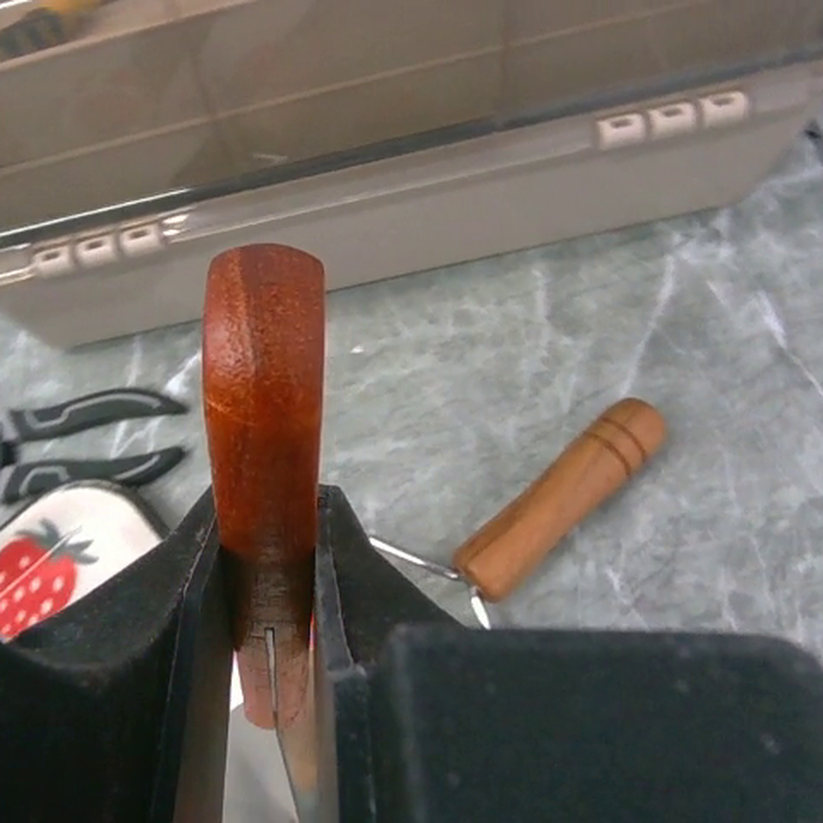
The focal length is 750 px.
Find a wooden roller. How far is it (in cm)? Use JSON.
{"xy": [623, 438], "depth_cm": 33.0}
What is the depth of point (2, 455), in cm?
40.6
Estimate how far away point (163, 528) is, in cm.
37.2
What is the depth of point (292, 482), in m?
0.095
